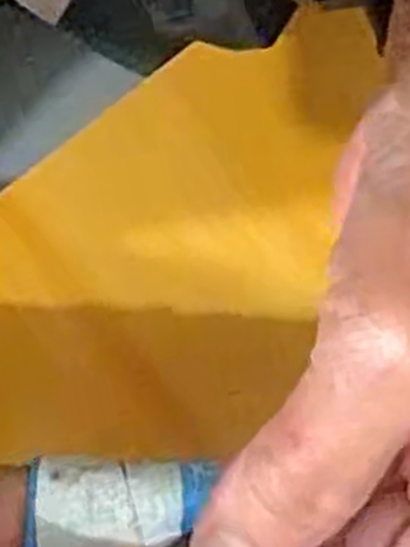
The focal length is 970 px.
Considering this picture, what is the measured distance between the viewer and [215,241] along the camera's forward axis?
284 millimetres

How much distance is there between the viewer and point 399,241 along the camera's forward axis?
0.145 meters

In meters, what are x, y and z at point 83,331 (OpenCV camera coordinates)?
(-0.035, 0.017, 0.280)

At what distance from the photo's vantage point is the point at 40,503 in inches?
6.78

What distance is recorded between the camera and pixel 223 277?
0.281 m

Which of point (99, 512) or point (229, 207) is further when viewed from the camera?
point (229, 207)

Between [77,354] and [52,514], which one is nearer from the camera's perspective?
[52,514]

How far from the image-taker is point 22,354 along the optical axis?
27.8 centimetres

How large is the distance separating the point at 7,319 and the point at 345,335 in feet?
0.518

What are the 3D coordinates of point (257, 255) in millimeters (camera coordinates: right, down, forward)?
(15, -5, 281)

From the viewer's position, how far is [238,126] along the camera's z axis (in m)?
0.286

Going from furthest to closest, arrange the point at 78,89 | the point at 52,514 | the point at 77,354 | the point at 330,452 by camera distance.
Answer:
the point at 78,89
the point at 77,354
the point at 52,514
the point at 330,452

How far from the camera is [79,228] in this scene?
0.937 feet

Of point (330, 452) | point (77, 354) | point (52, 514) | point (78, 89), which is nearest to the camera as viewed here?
point (330, 452)

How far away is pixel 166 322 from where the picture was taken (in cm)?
28.0

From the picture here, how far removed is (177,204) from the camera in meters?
0.286

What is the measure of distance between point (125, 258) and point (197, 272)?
0.071ft

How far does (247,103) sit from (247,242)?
0.041 m

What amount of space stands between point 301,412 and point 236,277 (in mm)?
132

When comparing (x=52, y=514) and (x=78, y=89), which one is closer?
(x=52, y=514)

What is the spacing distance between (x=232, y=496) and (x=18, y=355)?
12.8cm

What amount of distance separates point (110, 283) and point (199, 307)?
27mm

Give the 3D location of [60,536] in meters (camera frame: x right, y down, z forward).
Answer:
(-0.026, 0.046, 0.170)
